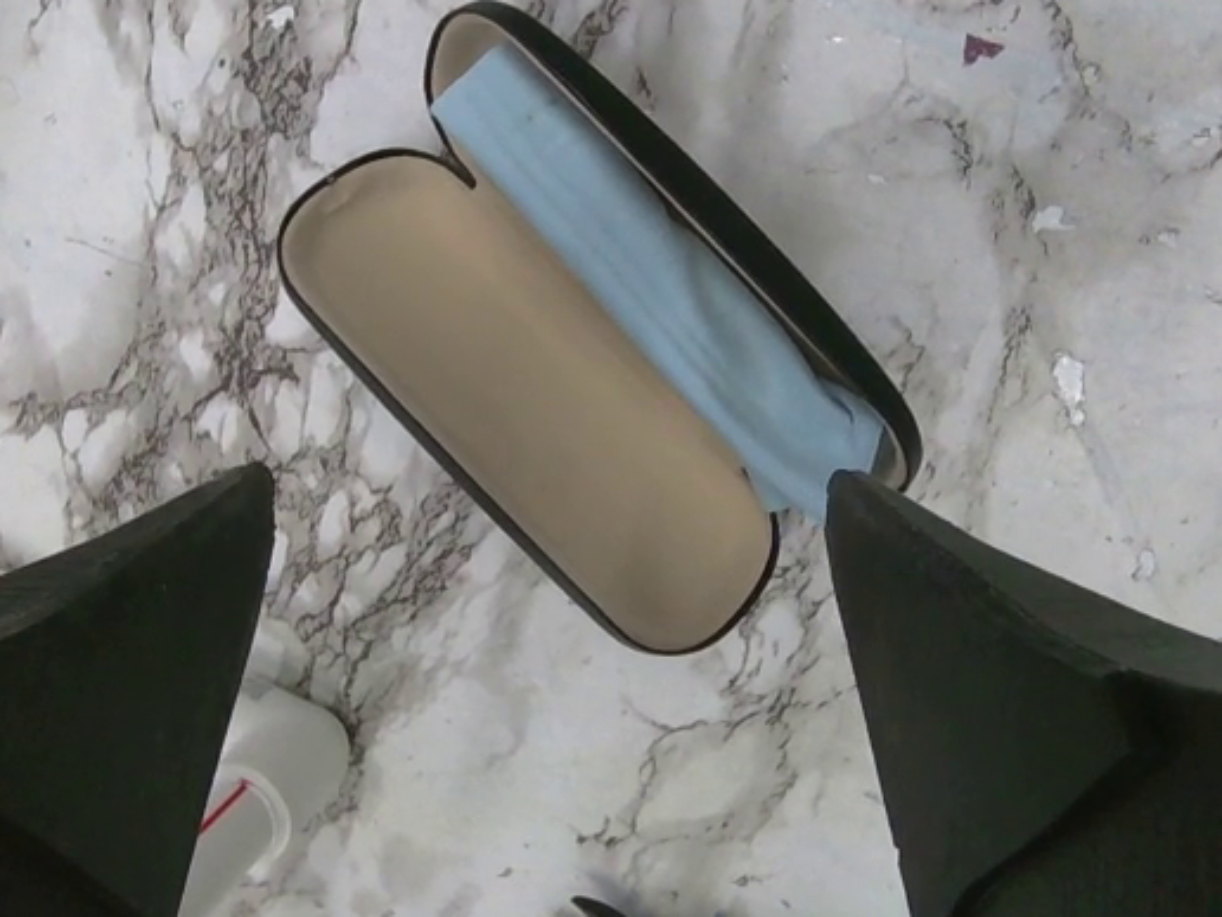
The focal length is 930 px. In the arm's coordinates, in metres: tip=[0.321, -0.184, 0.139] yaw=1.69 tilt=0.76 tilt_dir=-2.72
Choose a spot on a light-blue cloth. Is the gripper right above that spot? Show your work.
Light-blue cloth: pixel (796, 427)
Going straight down, the gripper lands at: (685, 375)
Gap right in the image ≈ 0.034 m
Gap up in the image ≈ -0.006 m
Image right, in the arm's axes = (cos(yaw), sin(yaw)) = (cos(1.69), sin(1.69)) = (-0.119, 0.993)
Image up, in the arm's axes = (-sin(yaw), cos(yaw)) = (-0.993, -0.119)
Move = gap right × image right + gap up × image up = 0.034 × (-0.119, 0.993) + (-0.006) × (-0.993, -0.119) = (0.002, 0.034) m
Target = tip + move = (0.321, -0.184) + (0.002, 0.034) = (0.323, -0.150) m
Length of the move = √(0.002² + 0.034²) = 0.034 m
Lined up (within 0.02 m)? 0.034 ≥ 0.02, so no
